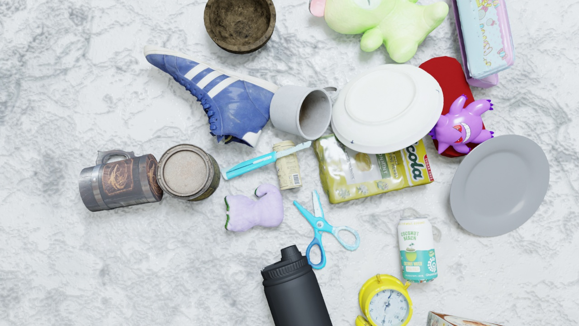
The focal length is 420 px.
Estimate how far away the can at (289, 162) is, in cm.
70.3
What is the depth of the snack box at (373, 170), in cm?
70.2
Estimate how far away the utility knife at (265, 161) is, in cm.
68.9
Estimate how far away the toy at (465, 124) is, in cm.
66.1
